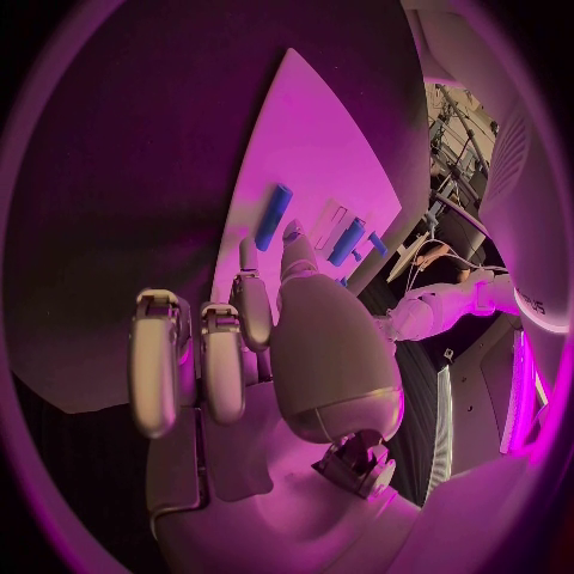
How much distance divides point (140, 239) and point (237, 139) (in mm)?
89

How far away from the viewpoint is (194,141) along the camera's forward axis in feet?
0.239

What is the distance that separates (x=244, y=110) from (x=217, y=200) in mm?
54

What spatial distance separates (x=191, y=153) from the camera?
0.252 feet

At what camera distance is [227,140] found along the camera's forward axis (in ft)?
0.273

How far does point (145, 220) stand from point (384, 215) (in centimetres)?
36.8

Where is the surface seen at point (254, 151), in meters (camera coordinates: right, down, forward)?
(-0.019, -0.072, 0.093)

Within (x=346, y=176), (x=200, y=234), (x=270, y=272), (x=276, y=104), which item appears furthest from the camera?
(x=270, y=272)

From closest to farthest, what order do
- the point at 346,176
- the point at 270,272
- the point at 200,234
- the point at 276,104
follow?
the point at 276,104 < the point at 200,234 < the point at 346,176 < the point at 270,272

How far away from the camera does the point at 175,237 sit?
0.349 feet

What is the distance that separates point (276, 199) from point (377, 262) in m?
0.564

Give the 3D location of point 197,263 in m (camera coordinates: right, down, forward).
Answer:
(-0.077, -0.016, 0.135)

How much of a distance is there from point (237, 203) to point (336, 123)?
100 millimetres

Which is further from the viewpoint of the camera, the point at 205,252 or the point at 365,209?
the point at 365,209

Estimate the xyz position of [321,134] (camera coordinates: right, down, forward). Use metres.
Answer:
(0.031, -0.098, 0.108)

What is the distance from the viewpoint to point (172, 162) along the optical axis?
7.3 cm

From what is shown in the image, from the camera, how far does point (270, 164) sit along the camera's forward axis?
10.7 centimetres

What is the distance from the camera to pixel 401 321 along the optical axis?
34.9cm

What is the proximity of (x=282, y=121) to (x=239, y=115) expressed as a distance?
2.9 cm

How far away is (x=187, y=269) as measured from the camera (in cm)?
13.2

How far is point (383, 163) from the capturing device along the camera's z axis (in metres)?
0.172

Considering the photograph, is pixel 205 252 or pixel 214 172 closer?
pixel 214 172
